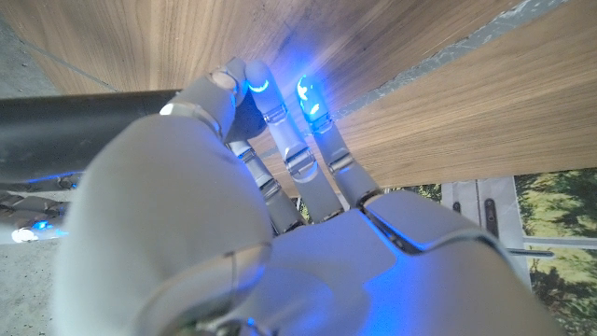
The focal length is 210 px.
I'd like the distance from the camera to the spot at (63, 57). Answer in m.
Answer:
0.402 m
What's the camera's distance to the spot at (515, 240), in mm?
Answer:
306 mm
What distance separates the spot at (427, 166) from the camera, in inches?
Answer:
15.0 in
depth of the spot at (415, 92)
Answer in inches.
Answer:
9.9 in
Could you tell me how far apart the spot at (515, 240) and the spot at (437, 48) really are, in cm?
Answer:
29.4 cm
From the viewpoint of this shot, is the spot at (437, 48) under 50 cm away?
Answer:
Yep
